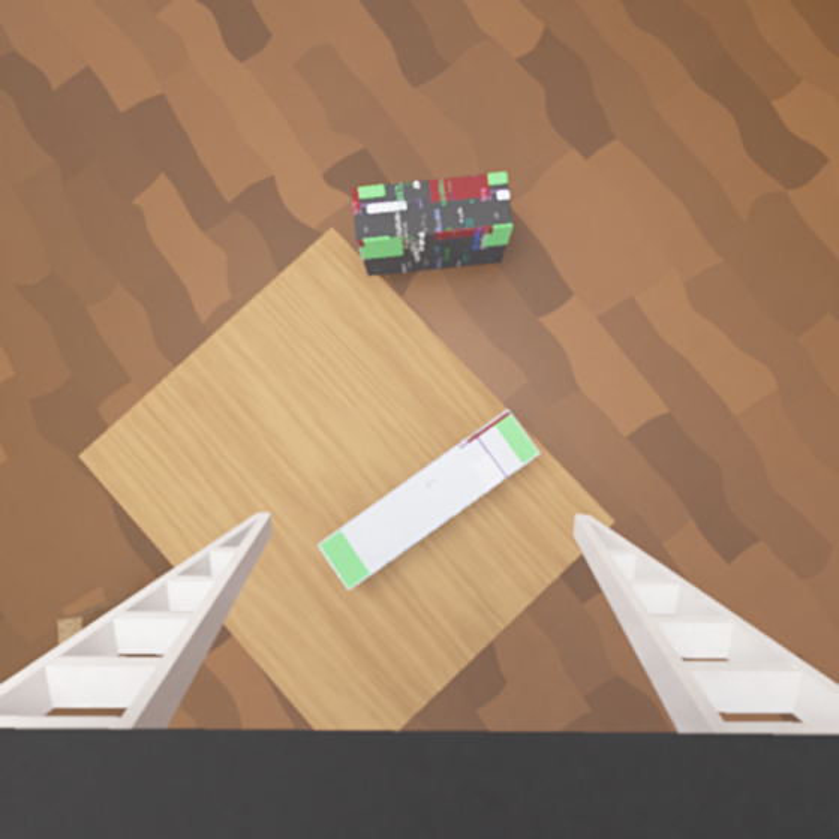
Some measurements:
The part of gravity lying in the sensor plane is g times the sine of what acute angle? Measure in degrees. 6
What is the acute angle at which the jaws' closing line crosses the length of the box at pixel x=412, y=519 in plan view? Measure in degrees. 36
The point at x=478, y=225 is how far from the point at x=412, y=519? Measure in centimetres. 16.1
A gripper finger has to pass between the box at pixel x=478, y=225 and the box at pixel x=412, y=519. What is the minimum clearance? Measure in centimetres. 9.5
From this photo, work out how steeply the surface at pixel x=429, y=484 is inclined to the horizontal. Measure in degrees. 0
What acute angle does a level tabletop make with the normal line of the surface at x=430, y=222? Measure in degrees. 90
